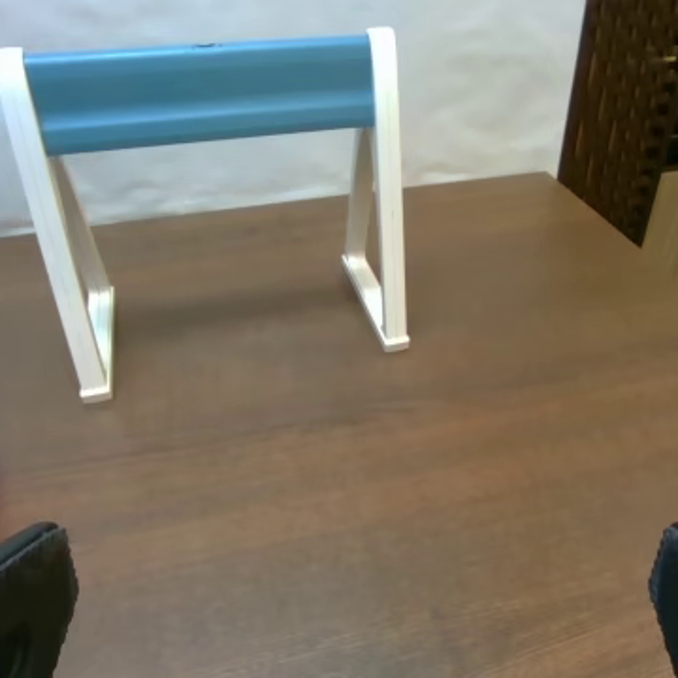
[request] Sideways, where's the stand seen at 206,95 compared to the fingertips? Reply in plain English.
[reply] Centering the tool tip on the stand seen at 206,95 calls for a sideways translation of 0.127m to the left.
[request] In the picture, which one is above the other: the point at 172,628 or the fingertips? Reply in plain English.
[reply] The fingertips appear above the point at 172,628 in the picture.
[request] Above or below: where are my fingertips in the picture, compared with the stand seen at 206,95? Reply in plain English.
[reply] The fingertips appear below the stand seen at 206,95 in the picture.
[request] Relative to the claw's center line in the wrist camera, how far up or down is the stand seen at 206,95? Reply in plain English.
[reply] Looking through the wrist camera, the vertical separation between the gripper's forward line and the stand seen at 206,95 is 0.018m up.
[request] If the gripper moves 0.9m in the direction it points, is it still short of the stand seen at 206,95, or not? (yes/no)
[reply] no
